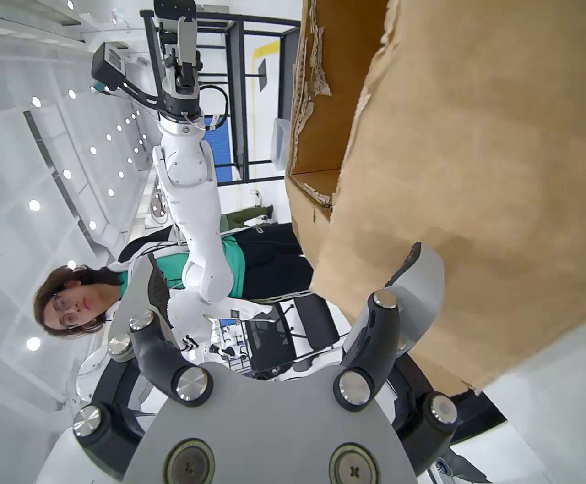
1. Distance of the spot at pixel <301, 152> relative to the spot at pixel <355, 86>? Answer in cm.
Just about 10.2 centimeters.
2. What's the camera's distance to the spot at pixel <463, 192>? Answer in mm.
Roughly 117 millimeters.
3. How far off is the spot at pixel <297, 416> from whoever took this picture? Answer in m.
It's about 0.062 meters away.
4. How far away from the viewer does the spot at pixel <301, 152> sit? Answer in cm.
I'd say 29.7 centimeters.
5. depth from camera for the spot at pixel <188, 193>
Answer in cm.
It's about 44.9 centimeters away.
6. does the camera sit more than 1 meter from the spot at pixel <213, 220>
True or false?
false
